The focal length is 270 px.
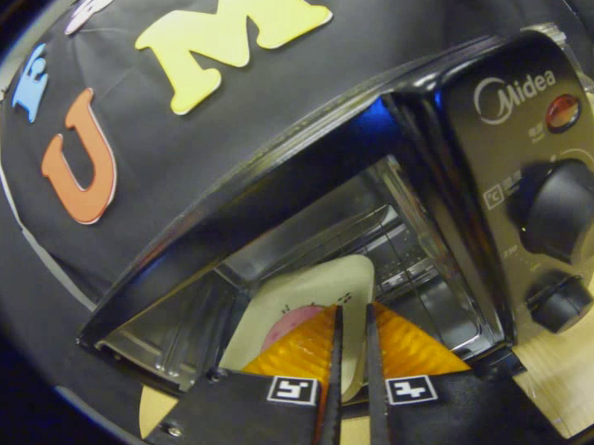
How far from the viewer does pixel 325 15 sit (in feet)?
1.045

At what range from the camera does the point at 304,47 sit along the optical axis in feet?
1.162

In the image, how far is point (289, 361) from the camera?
0.090 metres

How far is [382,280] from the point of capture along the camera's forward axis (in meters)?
0.229

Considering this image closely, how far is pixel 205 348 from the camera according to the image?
0.238 m

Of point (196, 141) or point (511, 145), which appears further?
point (196, 141)

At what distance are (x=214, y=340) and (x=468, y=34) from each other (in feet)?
2.264

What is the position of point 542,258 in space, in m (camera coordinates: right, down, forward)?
(0.084, 0.017, 0.061)

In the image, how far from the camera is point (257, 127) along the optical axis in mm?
422

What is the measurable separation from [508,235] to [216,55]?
20.08 inches

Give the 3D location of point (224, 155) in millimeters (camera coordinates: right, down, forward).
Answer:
(-133, -130, 444)

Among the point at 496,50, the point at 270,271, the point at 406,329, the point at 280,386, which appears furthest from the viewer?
the point at 270,271

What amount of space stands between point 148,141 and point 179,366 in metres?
0.434

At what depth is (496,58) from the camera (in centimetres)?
3.4

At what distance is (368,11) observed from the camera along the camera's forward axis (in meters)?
0.305

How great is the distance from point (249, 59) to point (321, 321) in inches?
18.06

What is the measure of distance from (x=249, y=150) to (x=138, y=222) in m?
0.302

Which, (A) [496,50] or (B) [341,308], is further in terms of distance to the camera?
(B) [341,308]

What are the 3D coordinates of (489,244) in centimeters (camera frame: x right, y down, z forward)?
(5.5, 0.8, 6.2)

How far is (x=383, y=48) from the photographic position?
13.35 inches

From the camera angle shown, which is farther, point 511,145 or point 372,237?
point 372,237

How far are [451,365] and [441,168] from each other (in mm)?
80

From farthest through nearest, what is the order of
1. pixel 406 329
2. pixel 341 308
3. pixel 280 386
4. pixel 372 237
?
pixel 372 237 > pixel 341 308 > pixel 406 329 > pixel 280 386
